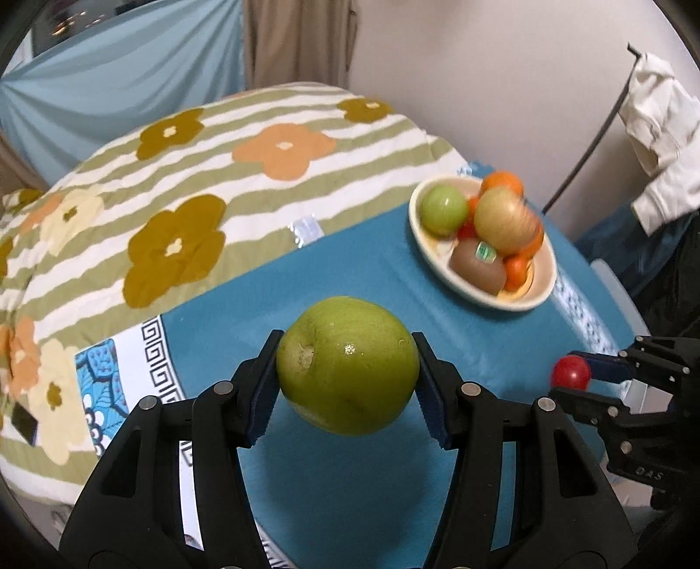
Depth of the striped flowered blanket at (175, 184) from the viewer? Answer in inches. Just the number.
22.2
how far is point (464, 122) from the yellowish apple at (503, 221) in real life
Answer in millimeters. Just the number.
845
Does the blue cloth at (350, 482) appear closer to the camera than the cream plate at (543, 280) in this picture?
yes
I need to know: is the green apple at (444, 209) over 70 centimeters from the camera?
no
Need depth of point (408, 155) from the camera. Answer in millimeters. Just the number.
708
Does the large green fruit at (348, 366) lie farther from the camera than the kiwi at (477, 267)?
no
